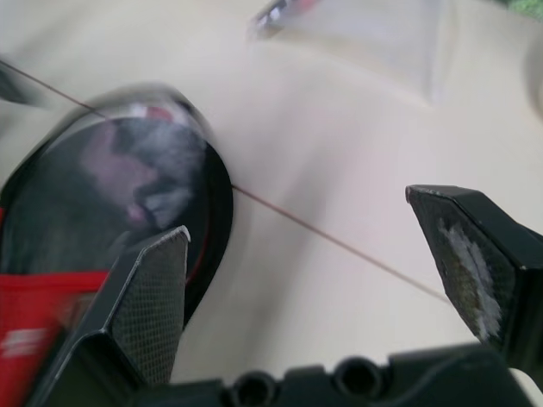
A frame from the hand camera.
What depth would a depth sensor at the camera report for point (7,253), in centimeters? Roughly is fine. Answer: 23 centimetres
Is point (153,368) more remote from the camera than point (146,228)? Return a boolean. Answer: false
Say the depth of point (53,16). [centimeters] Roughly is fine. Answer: 34 centimetres
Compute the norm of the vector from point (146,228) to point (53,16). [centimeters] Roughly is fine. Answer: 26 centimetres
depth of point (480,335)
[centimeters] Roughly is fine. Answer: 7 centimetres
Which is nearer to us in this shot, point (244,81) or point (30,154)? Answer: point (30,154)
